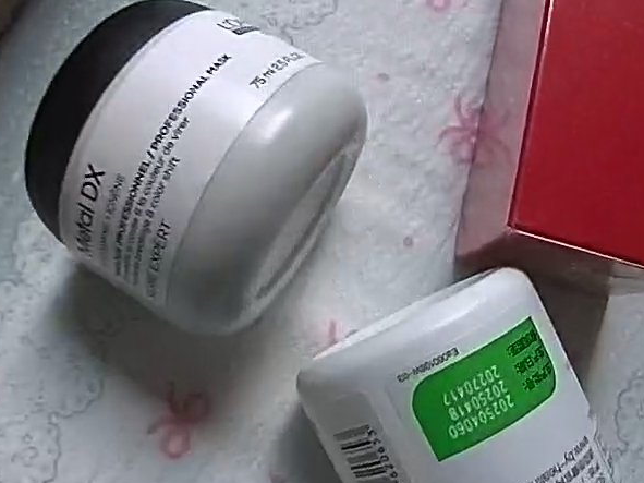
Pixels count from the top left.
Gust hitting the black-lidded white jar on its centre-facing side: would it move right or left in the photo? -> left
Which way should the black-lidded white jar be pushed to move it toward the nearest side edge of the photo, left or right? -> left
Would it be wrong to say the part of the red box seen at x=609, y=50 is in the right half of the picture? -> no
